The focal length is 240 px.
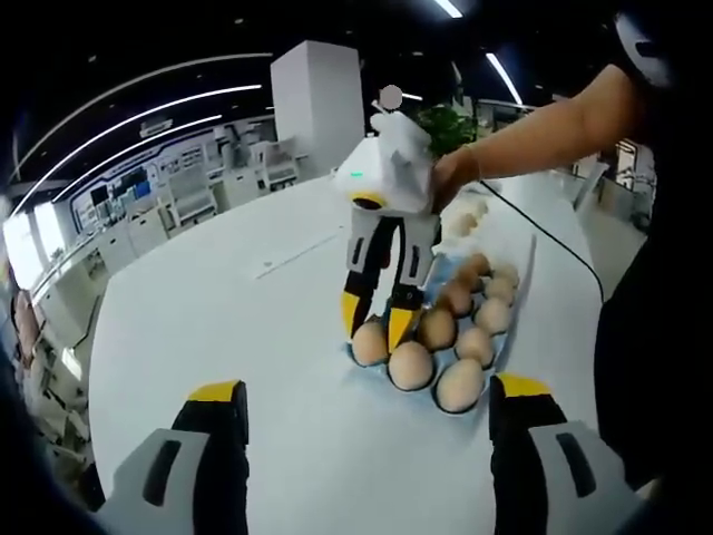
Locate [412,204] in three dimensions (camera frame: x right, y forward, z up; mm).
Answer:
(38, 176, 52)

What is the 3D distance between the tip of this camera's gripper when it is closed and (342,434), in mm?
103

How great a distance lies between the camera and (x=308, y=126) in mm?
2726

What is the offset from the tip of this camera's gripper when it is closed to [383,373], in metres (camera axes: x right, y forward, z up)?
(0.022, 0.097, -0.052)

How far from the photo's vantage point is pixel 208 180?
76.70 inches

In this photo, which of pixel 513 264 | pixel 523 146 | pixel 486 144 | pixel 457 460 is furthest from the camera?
pixel 513 264

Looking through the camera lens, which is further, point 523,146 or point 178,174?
point 178,174

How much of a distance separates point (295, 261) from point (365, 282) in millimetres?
224

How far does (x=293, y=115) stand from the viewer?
9.076ft

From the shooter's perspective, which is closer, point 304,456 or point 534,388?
point 534,388

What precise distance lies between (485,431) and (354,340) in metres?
0.155

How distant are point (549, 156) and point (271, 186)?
9.091 feet

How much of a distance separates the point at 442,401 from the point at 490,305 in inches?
4.56

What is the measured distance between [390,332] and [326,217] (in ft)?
1.457

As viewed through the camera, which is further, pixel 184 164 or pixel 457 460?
pixel 184 164

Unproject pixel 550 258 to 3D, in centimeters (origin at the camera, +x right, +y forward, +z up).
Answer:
(36.8, 36.0, 2.7)

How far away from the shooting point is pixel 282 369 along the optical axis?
0.233 metres

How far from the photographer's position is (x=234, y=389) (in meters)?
0.086

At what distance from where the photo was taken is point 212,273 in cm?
41.6

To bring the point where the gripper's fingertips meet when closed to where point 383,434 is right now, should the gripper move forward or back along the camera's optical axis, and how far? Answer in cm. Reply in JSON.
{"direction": "forward", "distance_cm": 4.4}

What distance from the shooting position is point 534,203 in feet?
2.101

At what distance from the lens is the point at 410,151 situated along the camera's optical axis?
167 millimetres

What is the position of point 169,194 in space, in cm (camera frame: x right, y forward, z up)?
(-189.0, 163.3, 75.1)

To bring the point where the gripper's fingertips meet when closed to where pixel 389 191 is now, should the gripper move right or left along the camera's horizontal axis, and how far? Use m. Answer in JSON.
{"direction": "right", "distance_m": 0.021}

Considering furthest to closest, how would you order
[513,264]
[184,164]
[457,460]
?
1. [184,164]
2. [513,264]
3. [457,460]

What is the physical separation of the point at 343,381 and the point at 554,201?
98.9 centimetres

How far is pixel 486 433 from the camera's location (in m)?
0.152
